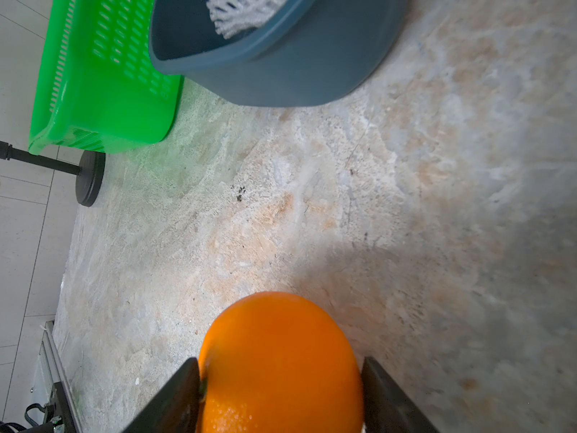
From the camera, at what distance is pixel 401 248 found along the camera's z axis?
0.113 meters

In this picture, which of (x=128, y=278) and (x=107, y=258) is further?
(x=107, y=258)

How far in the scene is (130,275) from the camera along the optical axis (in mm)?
292

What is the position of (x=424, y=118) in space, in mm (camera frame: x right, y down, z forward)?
(62, -41, 117)

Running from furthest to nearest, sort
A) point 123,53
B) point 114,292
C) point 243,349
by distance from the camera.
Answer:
1. point 114,292
2. point 123,53
3. point 243,349

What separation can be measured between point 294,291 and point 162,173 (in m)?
0.221

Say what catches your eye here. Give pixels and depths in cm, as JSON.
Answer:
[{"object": "bare orange", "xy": [276, 330], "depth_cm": 7.8}]

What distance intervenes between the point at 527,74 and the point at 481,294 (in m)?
0.078

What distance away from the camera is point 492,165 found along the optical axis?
3.90 inches

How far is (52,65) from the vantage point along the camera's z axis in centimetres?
34.9

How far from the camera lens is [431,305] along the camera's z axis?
0.103 meters

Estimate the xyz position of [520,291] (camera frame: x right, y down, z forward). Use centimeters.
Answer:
(8.1, 2.5, 8.8)

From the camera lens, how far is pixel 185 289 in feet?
0.698

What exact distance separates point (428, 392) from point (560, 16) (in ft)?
0.453

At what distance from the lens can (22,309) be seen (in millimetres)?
519

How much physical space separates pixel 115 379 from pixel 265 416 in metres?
0.315

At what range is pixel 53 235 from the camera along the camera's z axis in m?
0.546

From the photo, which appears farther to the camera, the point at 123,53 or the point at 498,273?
the point at 123,53
